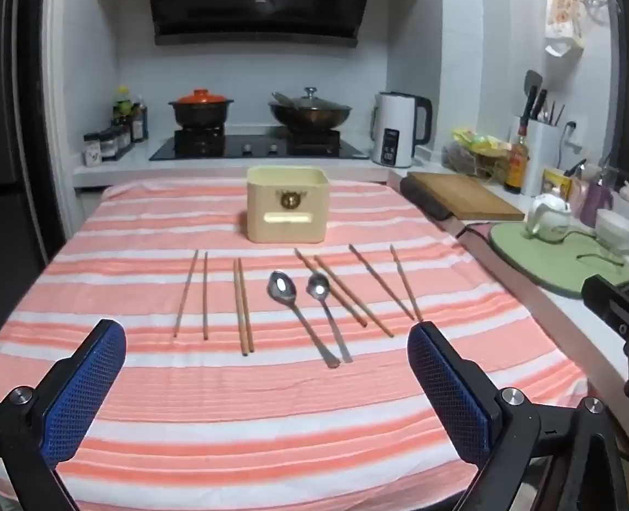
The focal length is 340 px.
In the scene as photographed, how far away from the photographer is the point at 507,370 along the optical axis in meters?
0.40

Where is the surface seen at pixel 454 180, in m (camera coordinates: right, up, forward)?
(0.420, 0.213, 0.926)

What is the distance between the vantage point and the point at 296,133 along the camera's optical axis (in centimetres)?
119.9

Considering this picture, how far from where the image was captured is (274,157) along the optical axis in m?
1.05

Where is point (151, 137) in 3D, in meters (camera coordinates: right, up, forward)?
(-0.724, 0.530, 1.326)

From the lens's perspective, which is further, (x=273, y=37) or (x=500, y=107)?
(x=273, y=37)

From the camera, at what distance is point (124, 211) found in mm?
739

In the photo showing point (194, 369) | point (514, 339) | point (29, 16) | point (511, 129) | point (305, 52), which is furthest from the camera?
point (305, 52)

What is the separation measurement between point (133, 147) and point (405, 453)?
1.32 meters

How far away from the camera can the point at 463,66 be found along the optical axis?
1013mm

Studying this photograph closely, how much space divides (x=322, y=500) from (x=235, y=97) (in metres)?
1.49

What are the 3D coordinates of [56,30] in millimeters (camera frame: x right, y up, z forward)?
(-701, 627, 572)

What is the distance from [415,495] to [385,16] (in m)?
1.72

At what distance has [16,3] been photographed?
0.46 metres

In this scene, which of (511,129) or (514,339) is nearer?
(514,339)

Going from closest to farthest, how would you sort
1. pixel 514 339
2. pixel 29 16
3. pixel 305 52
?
pixel 514 339, pixel 29 16, pixel 305 52

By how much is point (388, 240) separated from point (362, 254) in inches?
3.64

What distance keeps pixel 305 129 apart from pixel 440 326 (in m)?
0.92

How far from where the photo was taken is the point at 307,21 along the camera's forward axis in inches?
44.34

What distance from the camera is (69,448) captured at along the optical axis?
0.06m

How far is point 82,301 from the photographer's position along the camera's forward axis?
43.6 cm

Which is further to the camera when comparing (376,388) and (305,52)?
(305,52)

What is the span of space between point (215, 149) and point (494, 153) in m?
0.95
